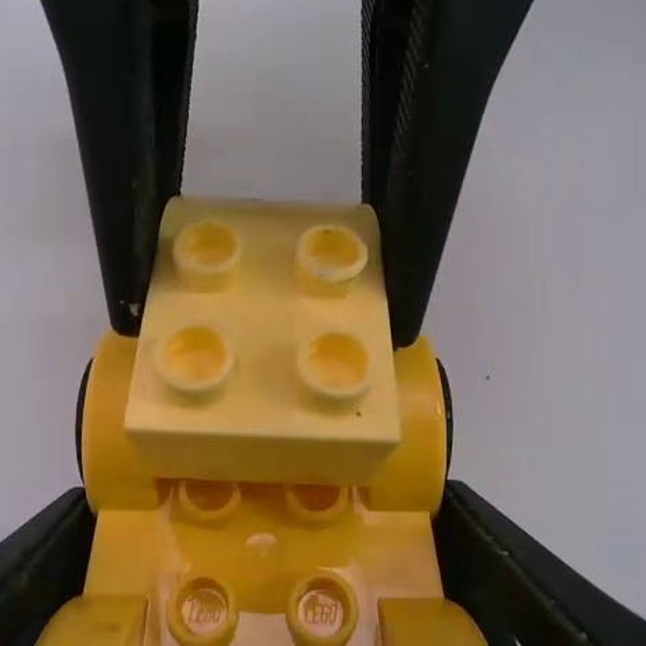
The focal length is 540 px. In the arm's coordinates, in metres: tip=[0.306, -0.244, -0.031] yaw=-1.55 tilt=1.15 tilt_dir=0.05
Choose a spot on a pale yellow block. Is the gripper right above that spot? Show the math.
Pale yellow block: pixel (259, 347)
Where the gripper would land: (266, 514)
Error right in the picture ≈ 0.002 m
Error up in the picture ≈ 0.008 m
Picture right, in the arm's axes = (cos(yaw), sin(yaw)) = (cos(-1.55), sin(-1.55)) = (0.021, -1.000)
Picture up, in the arm's axes = (-sin(yaw), cos(yaw)) = (1.000, 0.021)
Move = error right * picture right + error up * picture up = 0.002 * (0.021, -1.000) + 0.008 * (1.000, 0.021) = (0.008, -0.002) m
Target = tip + move = (0.306, -0.244) + (0.008, -0.002) = (0.314, -0.246) m
Distance to move = sqrt(0.008^2 + (-0.002)^2) = 0.008 m
Lined up (within 0.02 m)? 0.008 < 0.02, so yes
